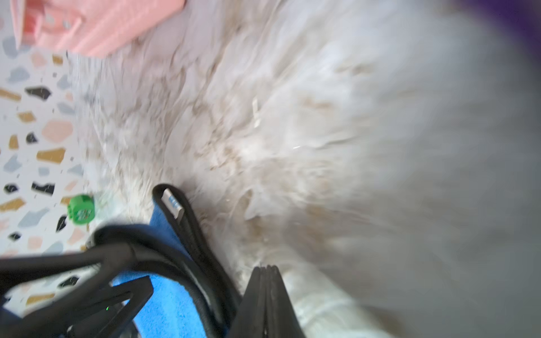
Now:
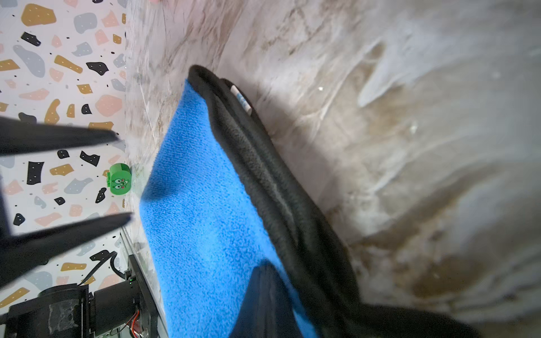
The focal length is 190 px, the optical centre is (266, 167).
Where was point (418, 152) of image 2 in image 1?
[268, 252]
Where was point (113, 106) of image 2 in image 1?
[63, 130]
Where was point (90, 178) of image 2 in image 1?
[47, 208]
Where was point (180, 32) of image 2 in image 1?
[130, 100]
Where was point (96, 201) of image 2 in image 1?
[57, 230]
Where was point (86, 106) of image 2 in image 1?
[31, 134]
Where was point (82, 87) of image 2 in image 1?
[24, 115]
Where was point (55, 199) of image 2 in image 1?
[10, 236]
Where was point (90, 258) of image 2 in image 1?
[59, 286]
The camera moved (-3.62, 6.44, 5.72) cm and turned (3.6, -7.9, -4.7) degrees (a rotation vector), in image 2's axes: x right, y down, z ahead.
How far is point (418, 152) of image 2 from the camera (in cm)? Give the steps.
Same point in image 1: (268, 252)
Lens distortion: small, but non-square pixels can throw off triangulation
Depth by eye ≈ 6.2 cm
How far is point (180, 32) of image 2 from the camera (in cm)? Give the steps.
Same point in image 1: (130, 100)
Lens distortion: small, but non-square pixels can throw off triangulation
Depth by eye ≈ 21.3 cm
